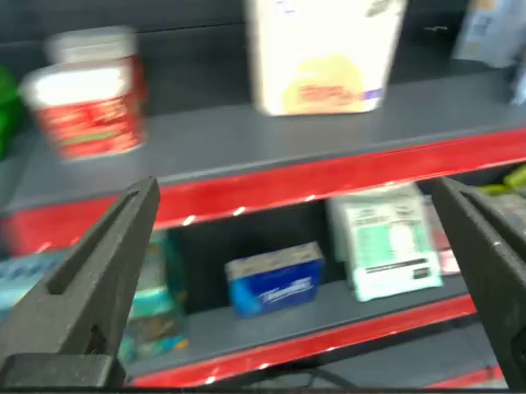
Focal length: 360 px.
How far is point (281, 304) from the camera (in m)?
0.699
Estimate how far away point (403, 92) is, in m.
0.489
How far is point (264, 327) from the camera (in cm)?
68.4
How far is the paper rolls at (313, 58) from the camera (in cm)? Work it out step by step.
Real span ≈ 17.1 cm
Edges: (250, 58), (393, 58)
Span in the image = 393 − 250 = 143 px
Distance from the camera = focal length × real span / span in the image = 360 × 17.1 / 143 = 43.0 cm
